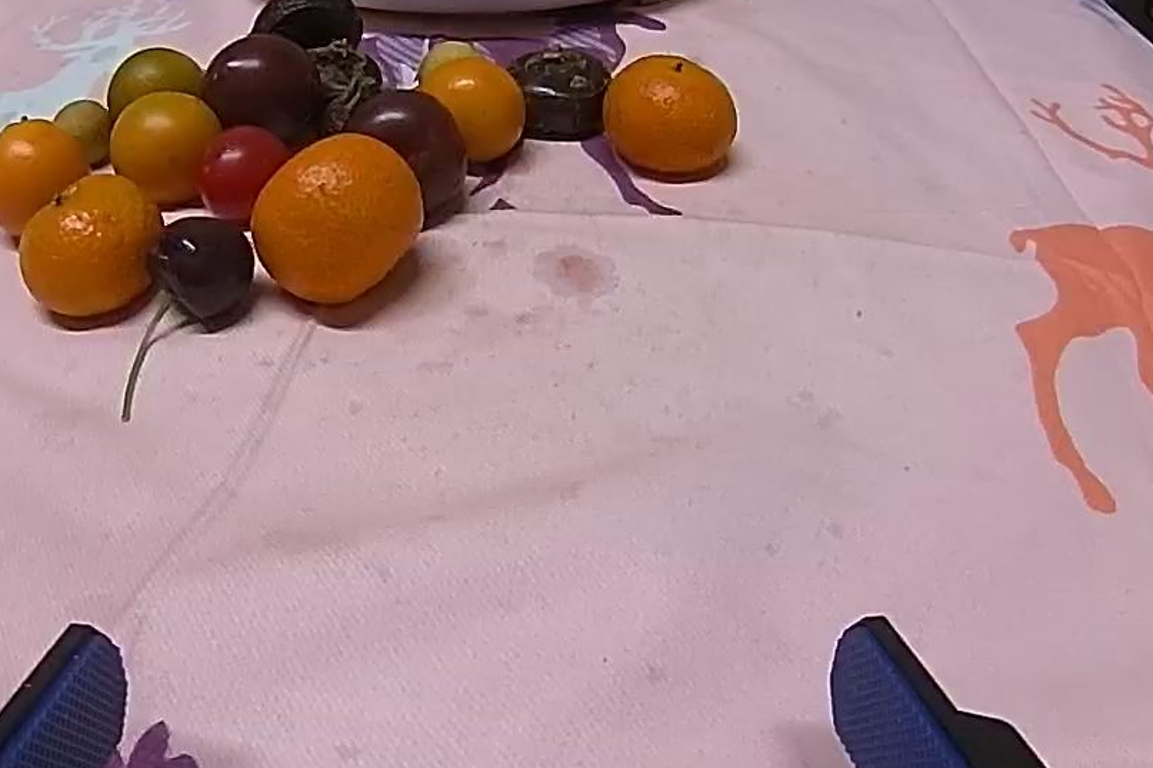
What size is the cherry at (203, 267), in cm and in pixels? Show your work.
Real size ≈ 2.9 cm
Endpoints: (203, 217), (203, 329)
Apparent size = 329 - 217 = 112 px
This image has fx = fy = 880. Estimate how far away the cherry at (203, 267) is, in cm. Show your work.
Distance = focal length · real size / apparent size = 880 · 2.9 / 112 = 22.8 cm
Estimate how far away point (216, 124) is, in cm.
26.7
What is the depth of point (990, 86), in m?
0.328
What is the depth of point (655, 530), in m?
0.166
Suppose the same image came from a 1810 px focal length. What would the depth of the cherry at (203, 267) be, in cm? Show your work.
Distance = focal length · real size / apparent size = 1810 · 2.9 / 112 = 46.9 cm
